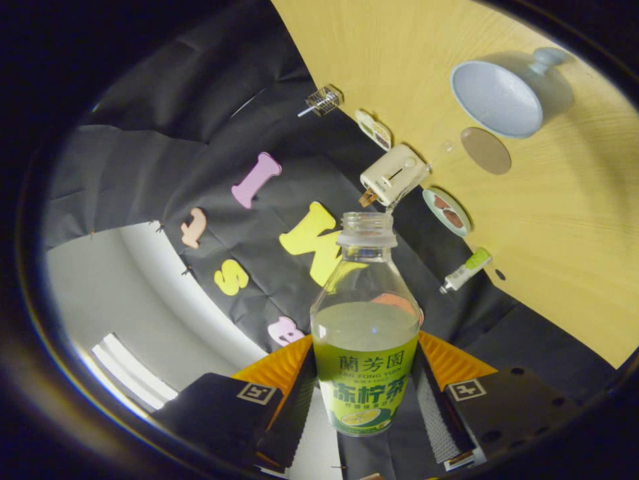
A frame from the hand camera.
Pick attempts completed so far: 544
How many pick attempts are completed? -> 544 pick attempts have been completed so far.
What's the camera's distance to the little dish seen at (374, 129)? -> approx. 629 millimeters
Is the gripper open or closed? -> The gripper is partly open, with its jaws closed around an object it is holding.
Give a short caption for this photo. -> A robot gripper's view of a tabletop scene with toy kitchen items and colourful letters on black cloth.
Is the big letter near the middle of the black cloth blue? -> No, that big letter is yellow, not blue.
